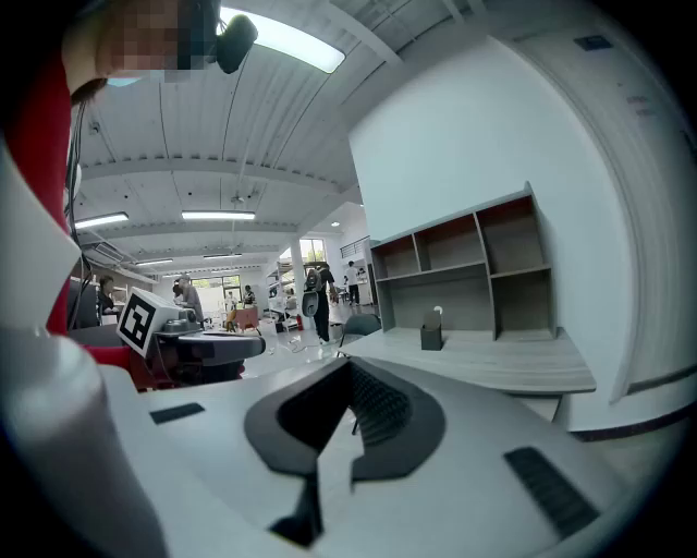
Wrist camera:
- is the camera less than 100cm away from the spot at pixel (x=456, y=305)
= yes
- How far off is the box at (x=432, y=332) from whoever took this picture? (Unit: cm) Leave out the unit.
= 62.4
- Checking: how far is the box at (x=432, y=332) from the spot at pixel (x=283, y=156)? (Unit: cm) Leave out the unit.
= 248.5
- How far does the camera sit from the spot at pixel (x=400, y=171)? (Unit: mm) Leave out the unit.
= 918
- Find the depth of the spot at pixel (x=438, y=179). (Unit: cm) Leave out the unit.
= 75.3
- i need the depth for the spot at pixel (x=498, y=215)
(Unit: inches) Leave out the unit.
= 22.2
